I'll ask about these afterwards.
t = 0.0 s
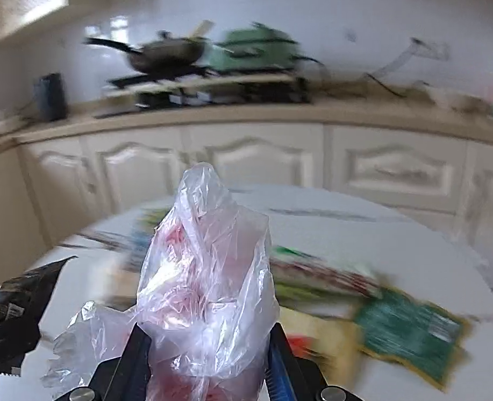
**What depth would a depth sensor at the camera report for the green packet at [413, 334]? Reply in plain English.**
Depth: 0.243 metres.

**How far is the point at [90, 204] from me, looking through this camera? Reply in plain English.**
I'd say 1.139 metres.

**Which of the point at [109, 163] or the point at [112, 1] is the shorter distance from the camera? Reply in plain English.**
Closer: the point at [109, 163]

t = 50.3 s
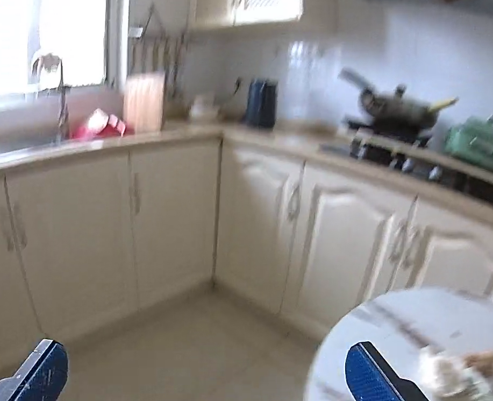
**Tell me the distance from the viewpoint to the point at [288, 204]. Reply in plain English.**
Roughly 1.158 metres from the viewpoint.

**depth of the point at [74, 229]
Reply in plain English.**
Around 0.920 metres.

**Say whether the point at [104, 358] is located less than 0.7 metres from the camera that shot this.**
No.

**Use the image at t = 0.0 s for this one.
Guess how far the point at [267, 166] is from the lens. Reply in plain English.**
Its depth is about 0.913 metres.

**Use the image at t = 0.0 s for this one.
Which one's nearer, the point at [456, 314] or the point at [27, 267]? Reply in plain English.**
The closer one is the point at [456, 314].

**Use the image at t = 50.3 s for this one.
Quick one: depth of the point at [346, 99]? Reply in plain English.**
Estimated at 1.485 metres.

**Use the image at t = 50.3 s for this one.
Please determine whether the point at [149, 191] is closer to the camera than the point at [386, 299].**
No.

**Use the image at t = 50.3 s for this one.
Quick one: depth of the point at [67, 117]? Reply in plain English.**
1.235 metres.

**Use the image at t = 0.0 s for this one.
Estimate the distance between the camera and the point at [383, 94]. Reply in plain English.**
Around 1.182 metres.

